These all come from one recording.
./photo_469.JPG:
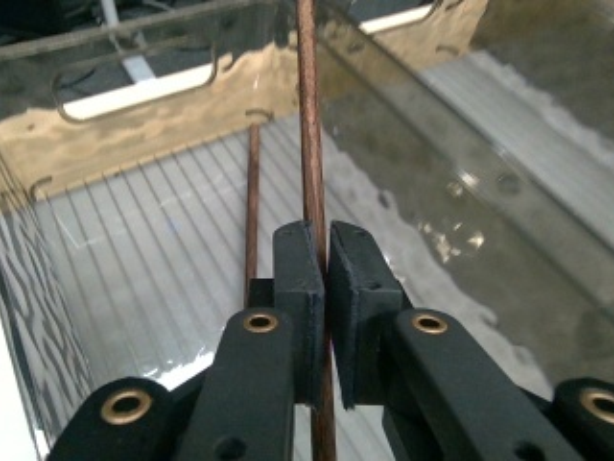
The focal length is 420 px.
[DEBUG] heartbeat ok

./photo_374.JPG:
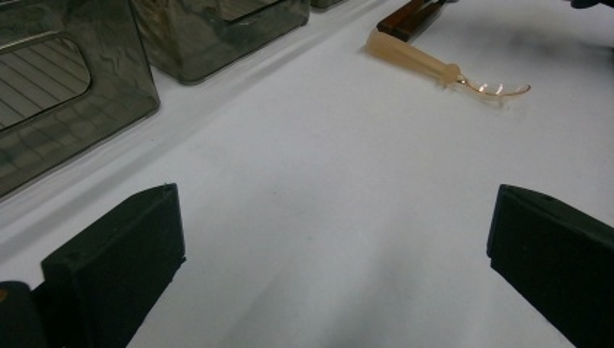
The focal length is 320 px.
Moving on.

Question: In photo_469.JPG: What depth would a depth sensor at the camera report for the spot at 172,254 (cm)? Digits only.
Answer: 20.5

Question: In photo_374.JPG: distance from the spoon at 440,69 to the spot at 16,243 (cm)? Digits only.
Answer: 28.3

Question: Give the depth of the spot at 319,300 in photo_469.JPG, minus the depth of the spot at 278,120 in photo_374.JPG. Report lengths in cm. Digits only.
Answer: -12.9

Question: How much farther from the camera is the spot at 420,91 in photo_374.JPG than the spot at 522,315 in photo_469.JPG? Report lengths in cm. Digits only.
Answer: 8.3

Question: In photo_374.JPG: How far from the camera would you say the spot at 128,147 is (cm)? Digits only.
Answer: 17.8

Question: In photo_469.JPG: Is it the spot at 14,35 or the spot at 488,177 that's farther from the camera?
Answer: spot at 14,35

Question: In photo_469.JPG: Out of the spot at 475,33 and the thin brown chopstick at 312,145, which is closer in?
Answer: thin brown chopstick at 312,145

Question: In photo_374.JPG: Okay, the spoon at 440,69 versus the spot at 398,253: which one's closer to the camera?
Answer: spot at 398,253

